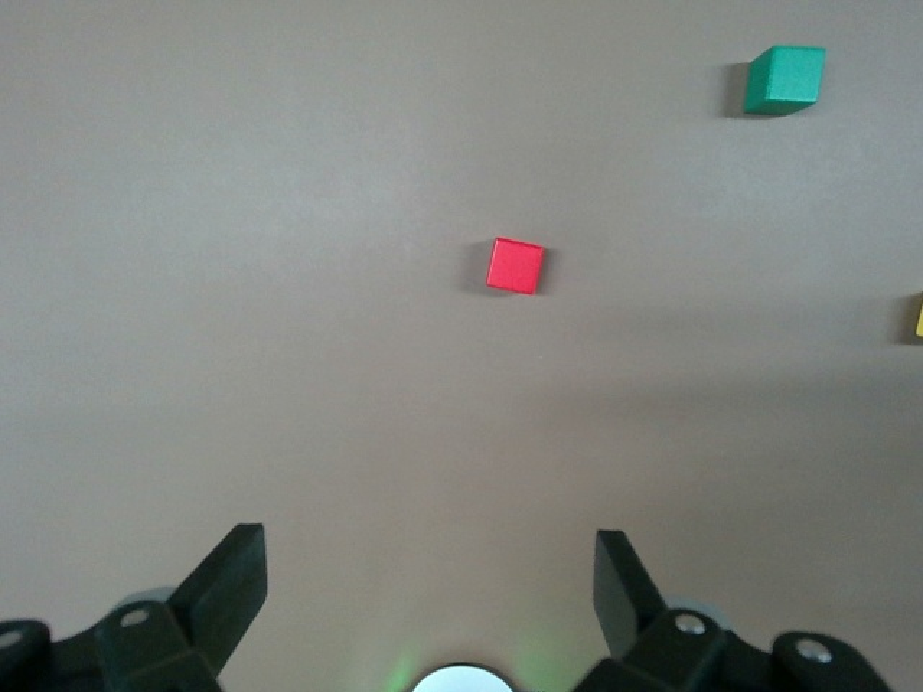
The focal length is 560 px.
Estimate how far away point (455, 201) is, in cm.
61.0
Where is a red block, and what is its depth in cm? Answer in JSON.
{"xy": [514, 270], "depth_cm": 57.3}
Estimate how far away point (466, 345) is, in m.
0.64
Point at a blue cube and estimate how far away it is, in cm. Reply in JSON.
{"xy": [783, 85], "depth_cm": 52.7}
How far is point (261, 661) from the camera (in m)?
0.73
